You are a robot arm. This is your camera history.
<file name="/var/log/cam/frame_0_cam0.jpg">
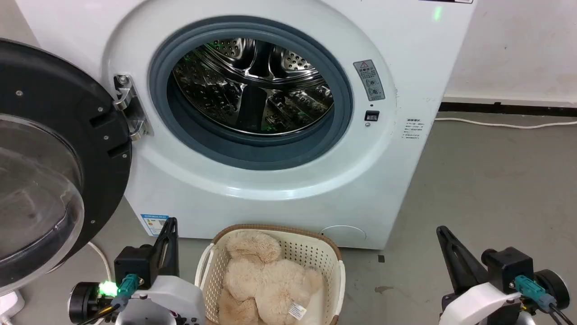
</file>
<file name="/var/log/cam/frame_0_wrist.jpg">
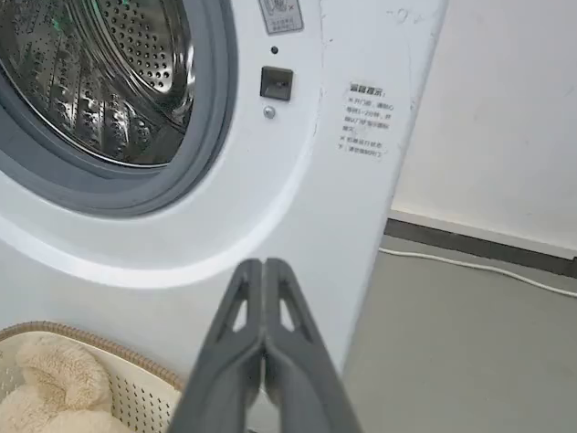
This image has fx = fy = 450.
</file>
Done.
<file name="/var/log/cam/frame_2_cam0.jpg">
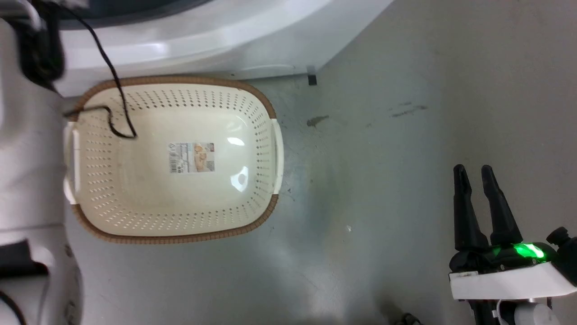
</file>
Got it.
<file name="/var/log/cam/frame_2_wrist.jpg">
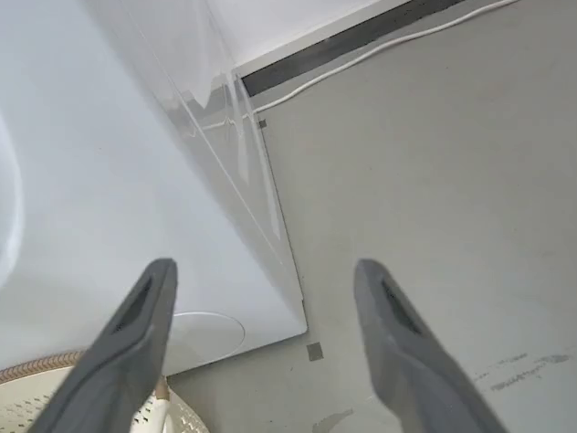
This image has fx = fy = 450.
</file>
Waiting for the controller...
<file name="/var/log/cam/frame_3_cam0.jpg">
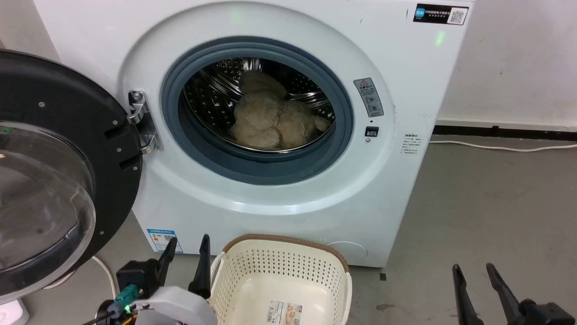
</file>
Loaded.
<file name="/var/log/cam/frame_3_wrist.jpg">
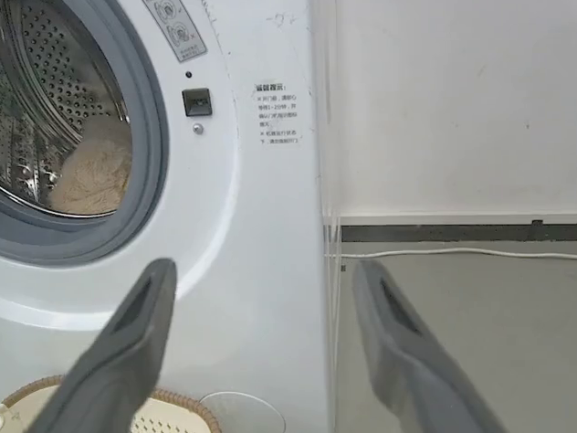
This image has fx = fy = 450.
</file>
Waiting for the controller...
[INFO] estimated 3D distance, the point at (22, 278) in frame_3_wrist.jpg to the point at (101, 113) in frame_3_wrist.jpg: 317 mm
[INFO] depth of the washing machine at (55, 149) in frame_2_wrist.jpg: 265 mm
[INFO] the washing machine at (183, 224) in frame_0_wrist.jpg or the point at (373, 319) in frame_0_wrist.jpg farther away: the point at (373, 319) in frame_0_wrist.jpg
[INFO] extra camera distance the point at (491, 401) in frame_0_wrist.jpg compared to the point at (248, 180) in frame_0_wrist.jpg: 307 mm
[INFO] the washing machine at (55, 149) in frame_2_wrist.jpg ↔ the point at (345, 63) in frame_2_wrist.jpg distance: 661 mm
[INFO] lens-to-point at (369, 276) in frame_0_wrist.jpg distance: 373 mm
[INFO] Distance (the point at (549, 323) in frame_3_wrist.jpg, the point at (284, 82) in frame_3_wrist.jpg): 682 mm
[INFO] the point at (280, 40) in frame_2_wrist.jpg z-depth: 817 mm
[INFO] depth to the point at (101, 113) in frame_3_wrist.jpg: 704 mm
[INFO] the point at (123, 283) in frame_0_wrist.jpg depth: 473 mm
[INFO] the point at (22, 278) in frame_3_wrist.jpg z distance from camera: 495 mm
